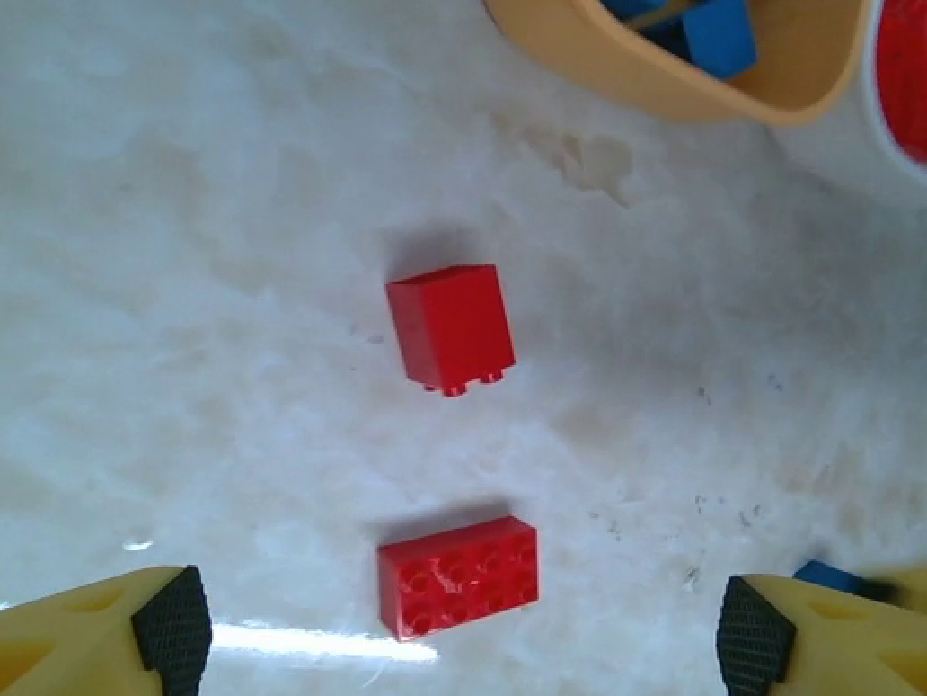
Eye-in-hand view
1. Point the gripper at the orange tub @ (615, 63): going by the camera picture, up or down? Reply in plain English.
In the picture, up.
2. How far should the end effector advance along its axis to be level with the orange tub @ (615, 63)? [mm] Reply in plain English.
205 millimeters ahead.
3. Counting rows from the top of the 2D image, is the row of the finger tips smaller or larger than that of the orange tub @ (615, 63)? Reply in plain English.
The row number is larger for the finger tips.
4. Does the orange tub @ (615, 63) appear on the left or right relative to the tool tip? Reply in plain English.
The answer is right.
